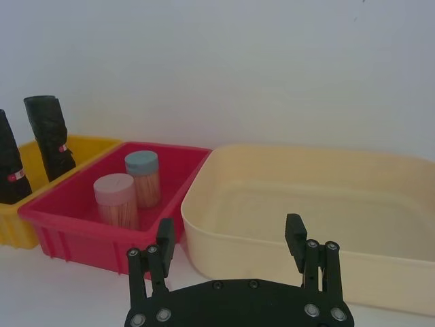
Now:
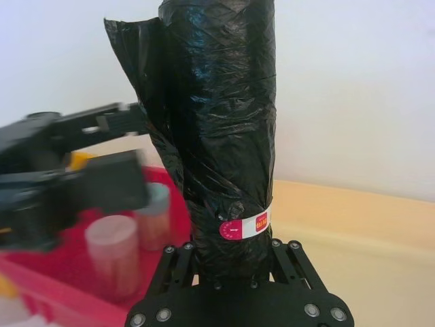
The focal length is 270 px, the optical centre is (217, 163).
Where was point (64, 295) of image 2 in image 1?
[84, 228]
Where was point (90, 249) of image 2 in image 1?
[97, 199]
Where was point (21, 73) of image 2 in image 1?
out of view
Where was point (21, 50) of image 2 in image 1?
out of view
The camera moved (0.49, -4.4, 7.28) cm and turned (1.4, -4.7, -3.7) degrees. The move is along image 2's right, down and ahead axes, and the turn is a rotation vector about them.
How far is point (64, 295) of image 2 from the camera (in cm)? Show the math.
In image 1: (84, 228)
Lens distortion: small
With the camera's turn undone = (84, 228) rotated by (-1.4, 4.7, 3.7) degrees = (106, 225)
Disparity in y = 225 - 295 = -70 px
Pixels from centre = 225 - 163 = 62 px
Depth = (focal length × move down - pixels from centre × move ahead) / disparity = (270 × (-4.4) - 62 × 7.28) / (-70) = (-1188 - 451.36) / (-70) = -1639.36 / (-70) = 23.4 cm
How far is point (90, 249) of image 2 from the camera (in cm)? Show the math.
In image 1: (97, 199)
Lens distortion: small
With the camera's turn undone = (97, 199) rotated by (-1.4, 4.7, 3.7) degrees = (120, 198)
Disparity in y = 198 - 249 = -51 px
Pixels from centre = 198 - 163 = 35 px
Depth = (focal length × move down - pixels from centre × move ahead) / disparity = (270 × (-4.4) - 35 × 7.28) / (-51) = (-1188 - 254.8) / (-51) = -1442.8 / (-51) = 28.3 cm
